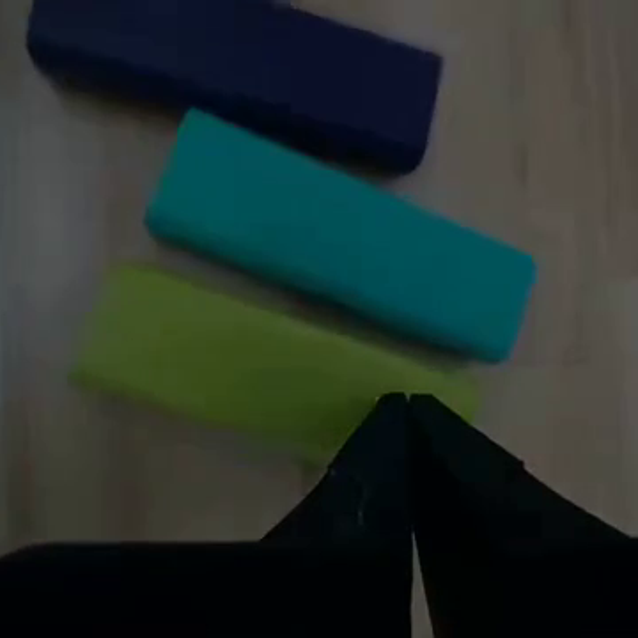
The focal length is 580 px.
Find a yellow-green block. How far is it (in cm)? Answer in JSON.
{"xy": [259, 373], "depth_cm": 10.6}
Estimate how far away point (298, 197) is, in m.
0.109
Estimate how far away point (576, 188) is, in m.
0.138
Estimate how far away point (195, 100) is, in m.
0.107
